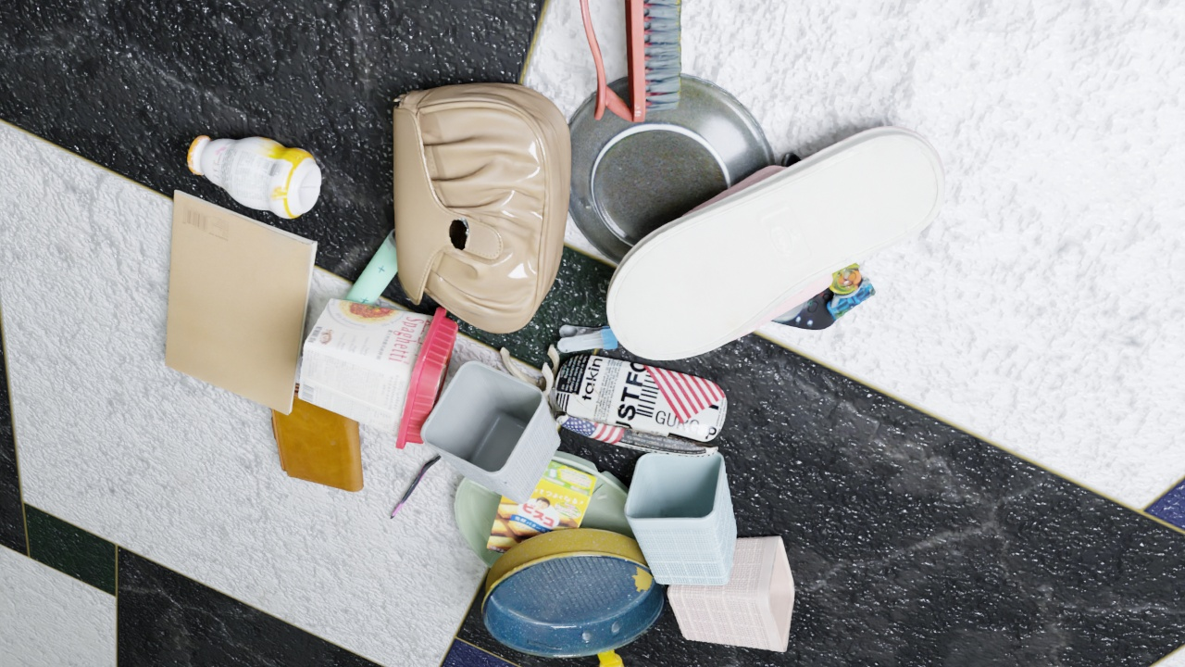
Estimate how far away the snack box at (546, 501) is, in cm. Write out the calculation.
Opposite edges: (494, 519), (596, 483)
Real size ≈ 11.5 cm
Size in pixels = √((596 − 494)² + (519 − 483)²) = 108 px
Focal length ≈ 850 px
Depth = focal length × real size / size in pixels = 850 × 11.5 / 108 = 90.5 cm
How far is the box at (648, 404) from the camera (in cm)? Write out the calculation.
Opposite edges: (548, 386), (724, 424)
Real size ≈ 17.4 cm
Size in pixels = √((724 − 548)² + (424 − 386)²) = 180 px
Depth = focal length × real size / size in pixels = 850 × 17.4 / 180 = 82.2 cm
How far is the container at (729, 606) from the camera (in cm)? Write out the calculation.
Opposite edges: (667, 594), (794, 594)
Real size ≈ 13.5 cm
Size in pixels = 794 − 667 = 127 px
Depth = focal length × real size / size in pixels = 850 × 13.5 / 127 = 90.4 cm
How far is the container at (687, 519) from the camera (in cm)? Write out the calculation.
Opposite edges: (680, 455), (680, 585)
Real size ≈ 13.0 cm
Size in pixels = 585 − 455 = 130 px
Depth = focal length × real size / size in pixels = 850 × 13.0 / 130 = 85.0 cm
